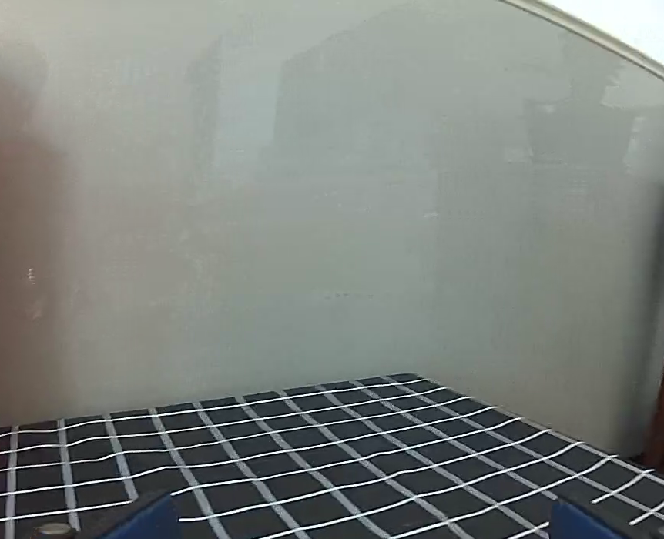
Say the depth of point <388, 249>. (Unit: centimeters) 68.7
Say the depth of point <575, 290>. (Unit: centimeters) 86.4
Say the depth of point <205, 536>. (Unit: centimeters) 32.5
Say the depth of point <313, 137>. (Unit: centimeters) 62.9
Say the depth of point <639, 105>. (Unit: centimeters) 92.2
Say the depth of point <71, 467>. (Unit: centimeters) 40.2
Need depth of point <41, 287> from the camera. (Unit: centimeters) 50.3
